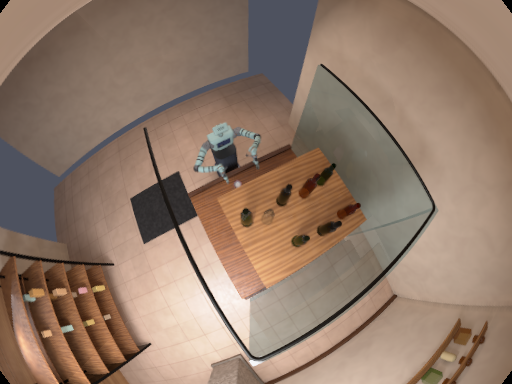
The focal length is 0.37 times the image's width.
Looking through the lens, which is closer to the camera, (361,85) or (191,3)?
(361,85)

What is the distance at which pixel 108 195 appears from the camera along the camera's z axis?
322.9cm

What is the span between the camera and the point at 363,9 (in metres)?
1.03

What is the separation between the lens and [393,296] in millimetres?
2655

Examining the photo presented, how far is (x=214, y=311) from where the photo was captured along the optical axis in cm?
264.1

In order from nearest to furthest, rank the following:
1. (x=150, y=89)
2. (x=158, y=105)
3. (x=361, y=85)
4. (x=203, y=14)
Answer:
1. (x=361, y=85)
2. (x=203, y=14)
3. (x=150, y=89)
4. (x=158, y=105)

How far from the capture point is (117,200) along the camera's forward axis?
10.507 ft

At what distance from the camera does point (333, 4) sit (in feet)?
4.13

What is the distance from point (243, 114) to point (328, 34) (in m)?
2.58

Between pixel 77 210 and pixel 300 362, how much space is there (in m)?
5.78

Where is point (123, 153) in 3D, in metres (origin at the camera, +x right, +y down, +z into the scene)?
(-3.089, -0.898, 3.568)

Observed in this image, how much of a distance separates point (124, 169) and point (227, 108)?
2.72 metres

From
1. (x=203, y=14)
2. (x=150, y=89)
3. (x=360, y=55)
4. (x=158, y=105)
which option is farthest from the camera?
(x=158, y=105)

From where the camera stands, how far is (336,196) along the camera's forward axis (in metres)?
1.70

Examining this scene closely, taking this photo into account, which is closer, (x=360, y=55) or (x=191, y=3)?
(x=360, y=55)

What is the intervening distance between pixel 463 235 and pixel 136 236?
4951mm

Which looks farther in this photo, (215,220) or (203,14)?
(203,14)

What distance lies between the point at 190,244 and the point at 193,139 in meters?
2.12

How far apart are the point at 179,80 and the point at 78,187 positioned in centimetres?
371.9

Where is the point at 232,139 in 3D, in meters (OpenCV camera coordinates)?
(-0.306, -0.684, 2.375)

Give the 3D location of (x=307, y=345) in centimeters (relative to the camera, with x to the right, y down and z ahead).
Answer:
(90.4, 269.4, 244.2)

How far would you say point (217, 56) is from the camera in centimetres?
361.0

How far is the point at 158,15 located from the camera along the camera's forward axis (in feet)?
6.61
